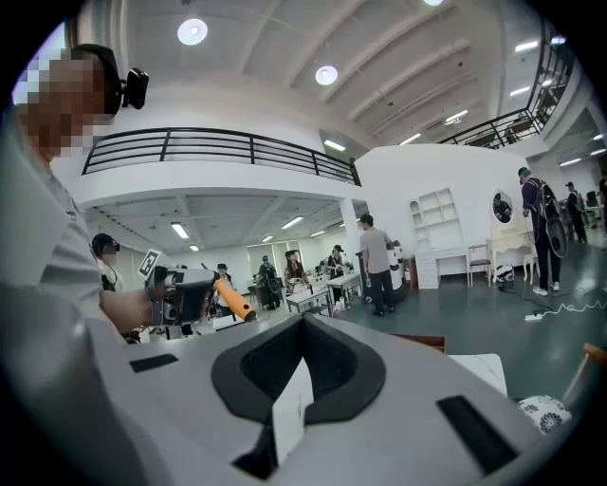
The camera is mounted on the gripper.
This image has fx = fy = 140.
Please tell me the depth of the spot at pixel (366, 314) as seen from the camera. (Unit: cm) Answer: 214.2 centimeters
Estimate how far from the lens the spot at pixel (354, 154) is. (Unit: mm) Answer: 5653 millimeters
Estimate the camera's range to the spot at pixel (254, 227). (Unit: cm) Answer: 459.7 centimeters
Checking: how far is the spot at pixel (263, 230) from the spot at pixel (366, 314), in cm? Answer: 422.9 centimeters
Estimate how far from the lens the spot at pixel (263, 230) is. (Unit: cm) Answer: 506.3 centimeters
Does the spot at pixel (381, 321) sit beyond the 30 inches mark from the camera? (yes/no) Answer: yes
